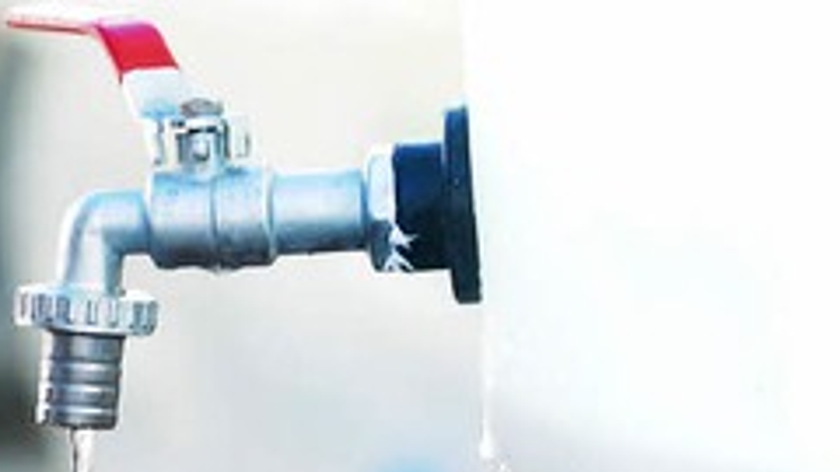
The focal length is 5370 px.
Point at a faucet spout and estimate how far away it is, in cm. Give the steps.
Position in the image: (89, 312)
Endpoints: (68, 428), (110, 194)
Apparent span = √((110 − 68)² + (428 − 194)²) = 238 px
Real span ≈ 7.4 cm
Depth = focal length × real span ÷ apparent span = 5370 × 7.4 ÷ 238 = 167.0 cm
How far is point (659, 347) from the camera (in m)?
1.430
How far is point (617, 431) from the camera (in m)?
1.466
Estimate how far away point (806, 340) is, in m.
1.386
